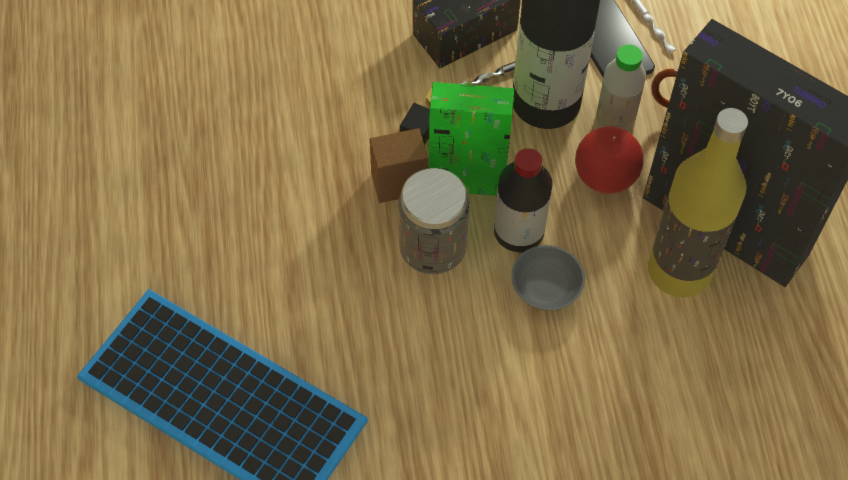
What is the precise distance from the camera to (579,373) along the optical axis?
5.013 feet

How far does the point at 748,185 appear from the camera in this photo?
148.9 centimetres

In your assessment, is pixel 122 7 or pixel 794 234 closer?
pixel 794 234

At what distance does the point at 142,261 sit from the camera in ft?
5.237

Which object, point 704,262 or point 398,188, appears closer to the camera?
point 704,262

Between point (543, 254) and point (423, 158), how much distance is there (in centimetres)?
18.0

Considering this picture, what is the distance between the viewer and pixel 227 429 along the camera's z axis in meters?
1.473

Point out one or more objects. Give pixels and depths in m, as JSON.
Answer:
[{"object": "box", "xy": [773, 147], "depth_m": 1.414}, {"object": "bottle", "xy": [522, 202], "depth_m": 1.513}]

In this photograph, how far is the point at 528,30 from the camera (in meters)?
1.558

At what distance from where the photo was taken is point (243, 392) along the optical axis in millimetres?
1495

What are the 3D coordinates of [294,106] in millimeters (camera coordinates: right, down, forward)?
(-163, -168, 1710)

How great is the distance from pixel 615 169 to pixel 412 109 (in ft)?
0.875

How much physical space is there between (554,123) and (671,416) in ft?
1.319

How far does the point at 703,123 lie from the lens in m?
1.462

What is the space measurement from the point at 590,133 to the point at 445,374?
0.340 meters

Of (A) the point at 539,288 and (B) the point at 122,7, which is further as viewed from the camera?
(B) the point at 122,7

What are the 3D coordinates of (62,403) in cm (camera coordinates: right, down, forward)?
(-40.0, 18.1, 150.5)

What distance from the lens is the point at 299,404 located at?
149.1cm
